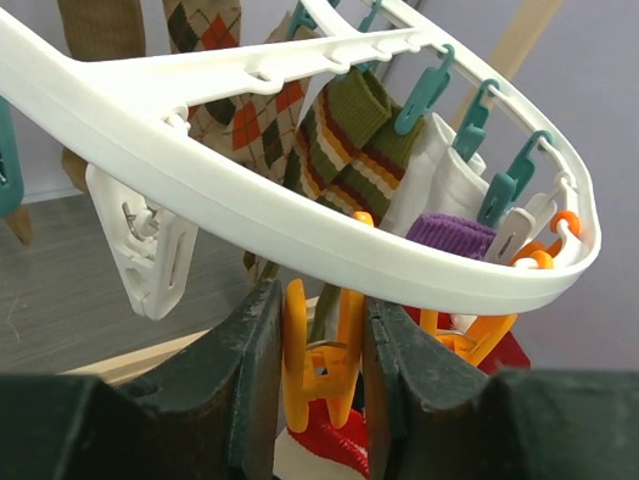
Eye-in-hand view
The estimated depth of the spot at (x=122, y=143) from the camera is 4.1 in.
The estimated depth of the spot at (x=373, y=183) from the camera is 17.9 in.
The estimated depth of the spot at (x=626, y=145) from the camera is 23.1 in.
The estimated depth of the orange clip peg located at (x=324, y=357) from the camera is 5.6 in.
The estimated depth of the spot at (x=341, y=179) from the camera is 18.4 in.
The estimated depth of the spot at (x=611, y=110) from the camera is 23.3 in.
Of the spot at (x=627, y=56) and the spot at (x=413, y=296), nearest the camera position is the spot at (x=413, y=296).
